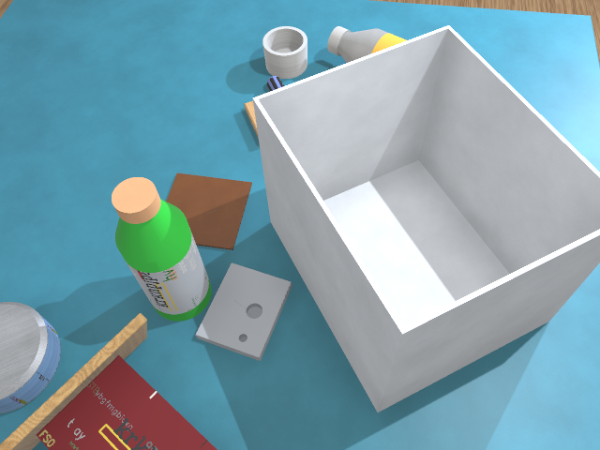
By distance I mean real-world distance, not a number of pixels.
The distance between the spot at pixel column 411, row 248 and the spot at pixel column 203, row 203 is 0.205 m.
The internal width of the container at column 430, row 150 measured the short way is 0.163 m.
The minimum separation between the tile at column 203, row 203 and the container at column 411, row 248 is 0.028 m.
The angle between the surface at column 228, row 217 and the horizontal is 0 deg.
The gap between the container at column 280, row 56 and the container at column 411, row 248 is 0.169 m.
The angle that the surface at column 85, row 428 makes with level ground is 0 deg.
